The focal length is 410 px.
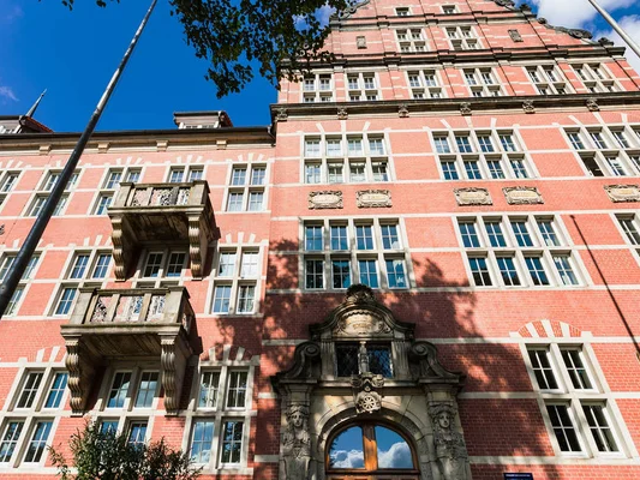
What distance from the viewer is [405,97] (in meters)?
19.3

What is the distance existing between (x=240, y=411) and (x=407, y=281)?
21.5ft

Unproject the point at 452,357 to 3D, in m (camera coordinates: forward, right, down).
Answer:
(11.94, 3.82, 3.39)

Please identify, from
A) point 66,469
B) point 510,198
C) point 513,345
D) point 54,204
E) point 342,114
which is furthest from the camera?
point 342,114

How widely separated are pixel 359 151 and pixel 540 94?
8.98m

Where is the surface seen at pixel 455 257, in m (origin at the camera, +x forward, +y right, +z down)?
(14.03, 4.62, 0.59)

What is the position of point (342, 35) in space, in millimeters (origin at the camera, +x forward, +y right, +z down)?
(22939, 1270, -11399)

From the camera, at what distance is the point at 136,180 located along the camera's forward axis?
1783cm

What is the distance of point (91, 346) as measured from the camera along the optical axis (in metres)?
12.3

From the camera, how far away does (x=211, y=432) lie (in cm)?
1187

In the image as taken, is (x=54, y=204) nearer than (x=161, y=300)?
Yes

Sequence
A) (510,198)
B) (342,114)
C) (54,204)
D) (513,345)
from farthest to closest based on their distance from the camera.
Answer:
(342,114) > (510,198) > (513,345) > (54,204)

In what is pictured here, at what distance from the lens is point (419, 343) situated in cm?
1182

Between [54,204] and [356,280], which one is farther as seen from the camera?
[356,280]

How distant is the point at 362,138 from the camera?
1789 cm

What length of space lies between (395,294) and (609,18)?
425 inches

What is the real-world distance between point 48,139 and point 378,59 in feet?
53.6

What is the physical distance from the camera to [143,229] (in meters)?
15.2

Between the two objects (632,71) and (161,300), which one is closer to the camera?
(161,300)

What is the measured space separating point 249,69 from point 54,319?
10.6 meters

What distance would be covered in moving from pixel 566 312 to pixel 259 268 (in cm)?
1009

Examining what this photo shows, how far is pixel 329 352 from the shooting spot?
11.9 metres

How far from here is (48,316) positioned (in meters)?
14.1
